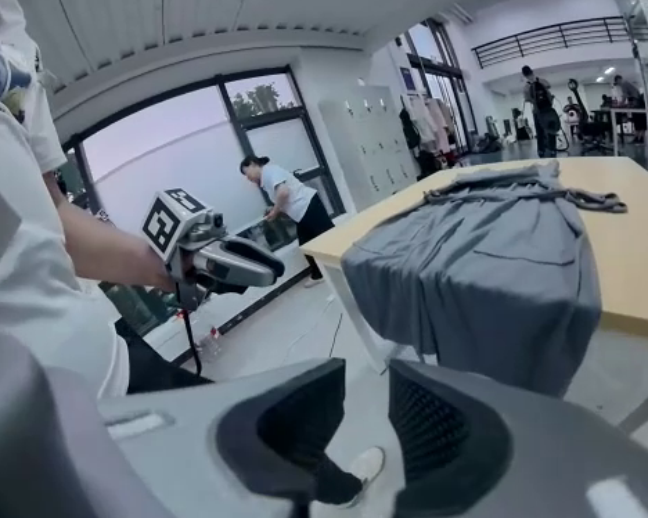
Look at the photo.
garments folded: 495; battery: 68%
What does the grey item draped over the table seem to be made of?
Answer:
Soft woven fabric
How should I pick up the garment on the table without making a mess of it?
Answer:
Grip it gently by two corners of the same edge and lift slowly so it doesn't bunch up or drag on the floor.
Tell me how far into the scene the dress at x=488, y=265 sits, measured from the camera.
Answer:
0.24 metres
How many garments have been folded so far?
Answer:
So far, 495 garments have been folded.
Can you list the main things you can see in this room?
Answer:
I can see a table with a grey garment on it, hand-held grippers, several people, pale lockers, hanging clothes and large windows.
